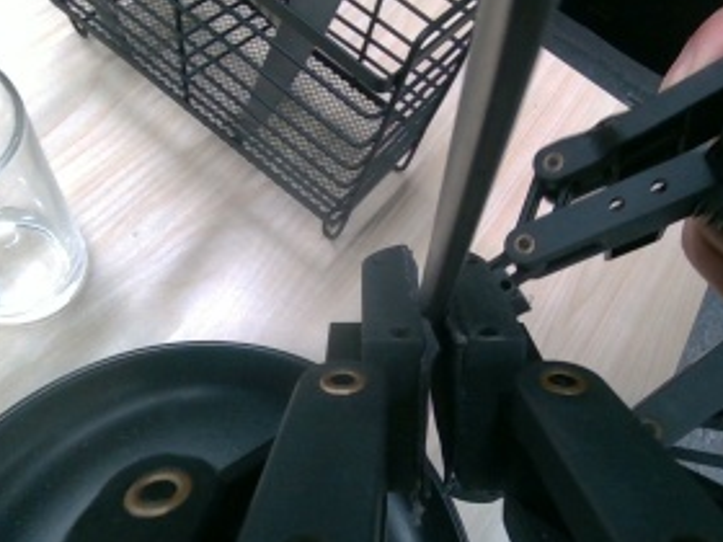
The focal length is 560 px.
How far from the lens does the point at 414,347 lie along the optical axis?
0.260 feet

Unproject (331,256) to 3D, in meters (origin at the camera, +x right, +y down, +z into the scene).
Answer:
(-0.016, -0.008, 0.301)

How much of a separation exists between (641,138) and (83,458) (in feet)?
0.733

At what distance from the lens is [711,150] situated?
13.3cm

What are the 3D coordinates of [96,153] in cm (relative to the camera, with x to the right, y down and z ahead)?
(-13.9, -6.2, 29.4)

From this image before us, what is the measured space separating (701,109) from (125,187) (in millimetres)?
260

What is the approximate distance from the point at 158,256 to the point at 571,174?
20.7 cm

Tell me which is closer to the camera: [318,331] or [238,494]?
[238,494]

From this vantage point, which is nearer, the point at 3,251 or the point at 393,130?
the point at 3,251

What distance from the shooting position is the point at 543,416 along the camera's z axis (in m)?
0.067

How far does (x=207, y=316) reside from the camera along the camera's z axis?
274 mm

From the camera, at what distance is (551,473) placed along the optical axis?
0.063 m

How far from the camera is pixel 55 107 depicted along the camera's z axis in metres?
0.299

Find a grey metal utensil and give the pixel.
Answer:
[484,117]

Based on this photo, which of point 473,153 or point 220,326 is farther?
point 220,326

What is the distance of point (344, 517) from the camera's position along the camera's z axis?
52 millimetres

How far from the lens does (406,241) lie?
316 mm

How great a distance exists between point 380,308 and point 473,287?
0.055ft
